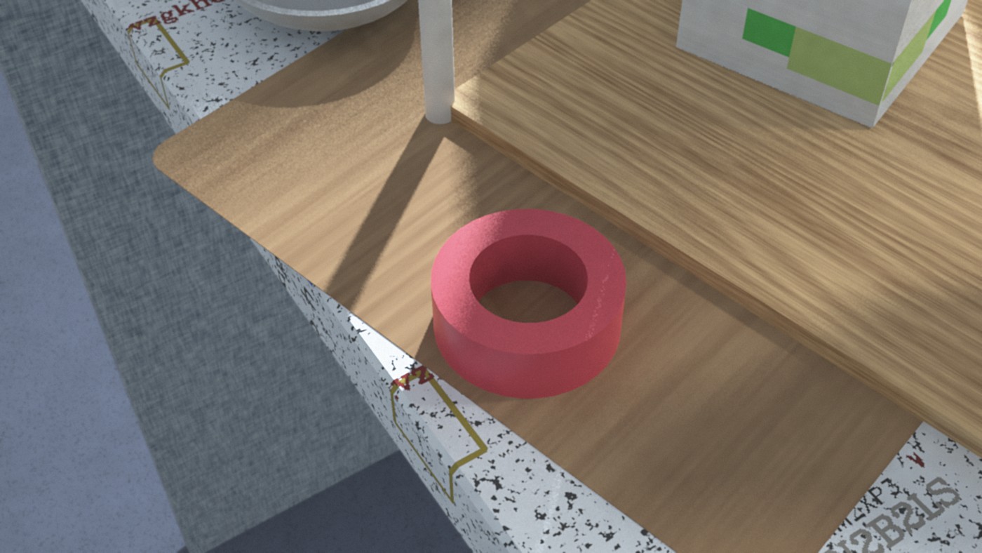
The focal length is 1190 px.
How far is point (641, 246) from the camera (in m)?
0.35
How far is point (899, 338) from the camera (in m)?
0.32
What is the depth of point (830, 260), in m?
0.34
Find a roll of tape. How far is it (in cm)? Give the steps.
Position in the image: (527, 347)
Opposite edges: (432, 303), (623, 303)
Span in the image = 623 - 432 = 191 px
Actual span: about 5.0 cm
Depth = focal length * actual span / span in the image = 1190 * 5.0 / 191 = 31.2 cm
